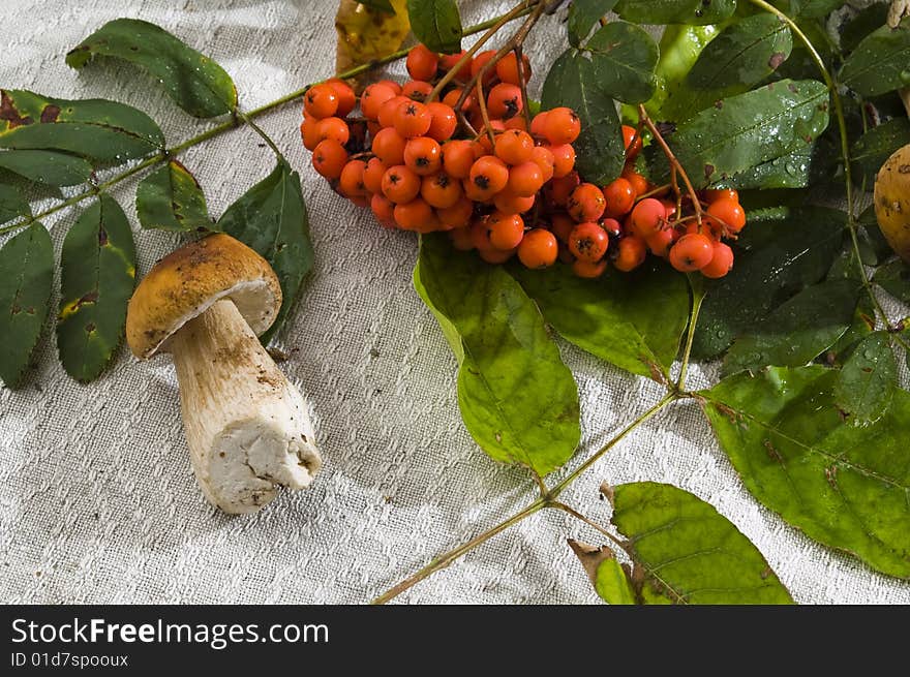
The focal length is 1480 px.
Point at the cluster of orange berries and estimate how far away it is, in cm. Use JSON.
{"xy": [498, 172], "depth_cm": 33.3}
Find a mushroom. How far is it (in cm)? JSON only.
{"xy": [225, 370], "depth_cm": 35.6}
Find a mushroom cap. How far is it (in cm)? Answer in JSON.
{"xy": [201, 290], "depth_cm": 34.2}
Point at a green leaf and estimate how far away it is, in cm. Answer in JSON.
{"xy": [501, 359], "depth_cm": 36.6}
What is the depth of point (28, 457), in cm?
37.1
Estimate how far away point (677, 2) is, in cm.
35.3
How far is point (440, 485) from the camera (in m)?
0.371
